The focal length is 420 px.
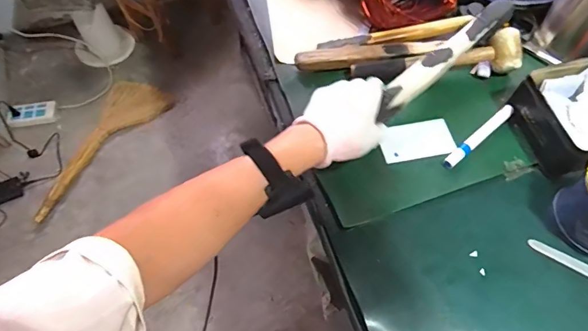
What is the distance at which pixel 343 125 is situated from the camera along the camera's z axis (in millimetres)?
484

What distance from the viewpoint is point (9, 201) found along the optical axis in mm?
1425

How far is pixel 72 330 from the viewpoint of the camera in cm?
30.0

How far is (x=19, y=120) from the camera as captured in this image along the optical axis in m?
1.553

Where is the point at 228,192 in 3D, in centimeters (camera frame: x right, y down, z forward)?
(-6.6, 2.8, 43.8)

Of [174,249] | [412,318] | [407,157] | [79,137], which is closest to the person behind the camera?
[174,249]

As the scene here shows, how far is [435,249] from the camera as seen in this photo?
50.5 cm

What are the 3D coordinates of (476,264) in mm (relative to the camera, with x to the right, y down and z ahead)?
(220, 119, 496)

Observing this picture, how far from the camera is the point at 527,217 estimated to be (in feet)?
1.715

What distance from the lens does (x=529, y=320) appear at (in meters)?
0.459

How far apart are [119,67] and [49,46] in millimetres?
300

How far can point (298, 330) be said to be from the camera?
1182 millimetres

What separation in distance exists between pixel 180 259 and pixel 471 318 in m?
0.327

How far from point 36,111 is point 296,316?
1.168 meters

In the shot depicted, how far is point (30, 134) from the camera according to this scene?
5.114 ft

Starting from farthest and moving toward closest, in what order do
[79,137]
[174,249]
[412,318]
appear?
[79,137]
[412,318]
[174,249]

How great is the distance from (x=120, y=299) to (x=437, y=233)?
0.359 meters

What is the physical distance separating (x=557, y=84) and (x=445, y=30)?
0.612 ft

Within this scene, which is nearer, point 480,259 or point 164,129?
point 480,259

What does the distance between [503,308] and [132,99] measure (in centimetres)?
144.0

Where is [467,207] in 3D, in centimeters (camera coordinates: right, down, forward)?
(22.4, 5.4, 53.2)

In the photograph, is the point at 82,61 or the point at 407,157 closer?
the point at 407,157

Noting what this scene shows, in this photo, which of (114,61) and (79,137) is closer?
(79,137)
